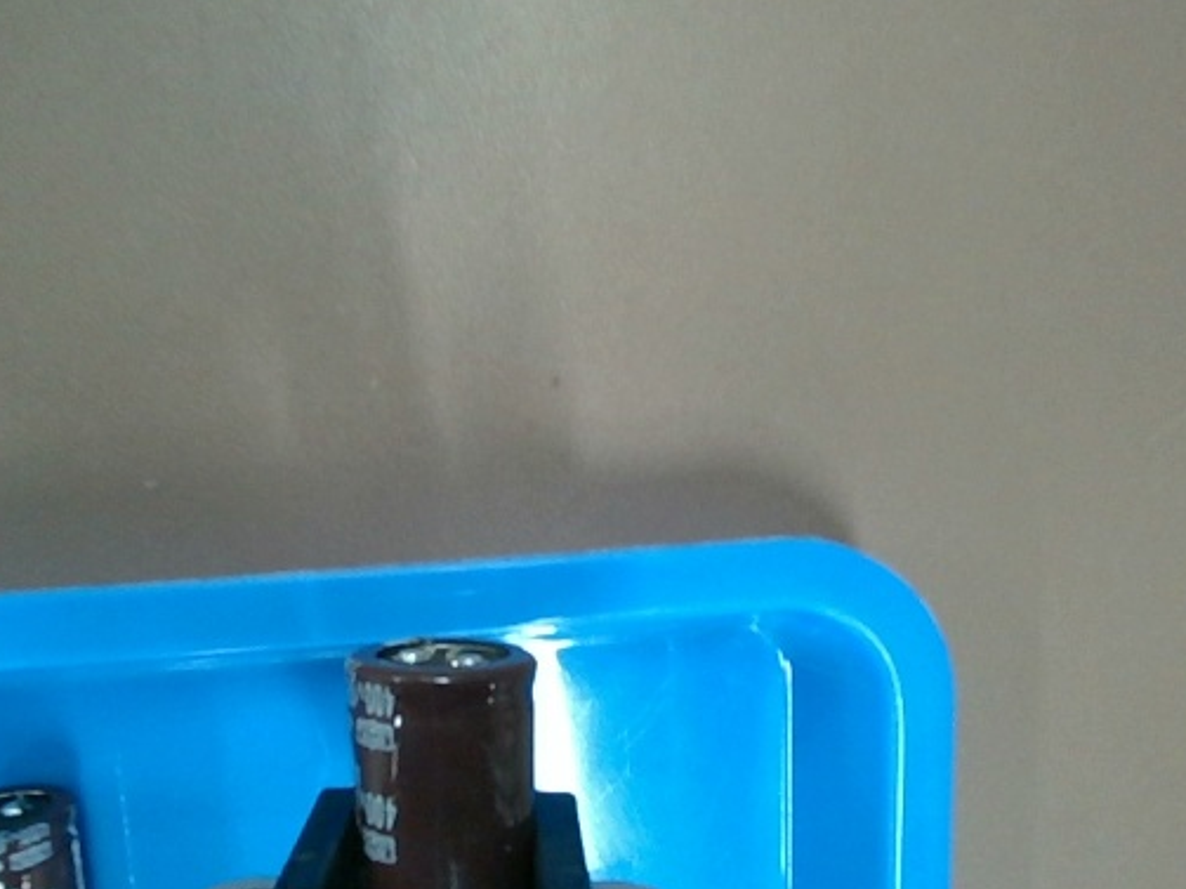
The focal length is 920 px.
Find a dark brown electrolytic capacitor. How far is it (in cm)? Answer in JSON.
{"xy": [439, 703], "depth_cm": 12.8}
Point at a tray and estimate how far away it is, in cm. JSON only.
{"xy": [743, 699], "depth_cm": 21.4}
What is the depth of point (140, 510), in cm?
19.5
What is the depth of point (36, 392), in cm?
18.9
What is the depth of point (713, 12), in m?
0.193
